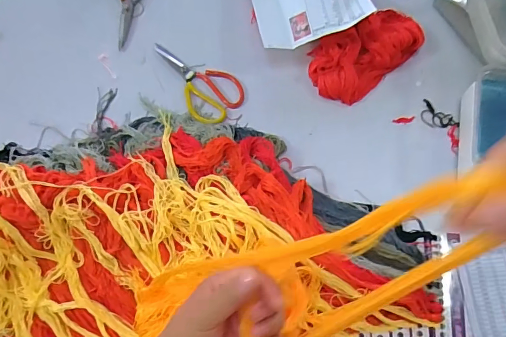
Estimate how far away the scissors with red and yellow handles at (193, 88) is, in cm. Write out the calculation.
Endpoints: (155, 51), (244, 88)
Real size ≈ 18.2 cm
Apparent size = √((244 - 155)² + (88 - 51)²) = 96 px
Focal length ≈ 400 px
Depth = focal length · real size / apparent size = 400 · 18.2 / 96 = 75.8 cm
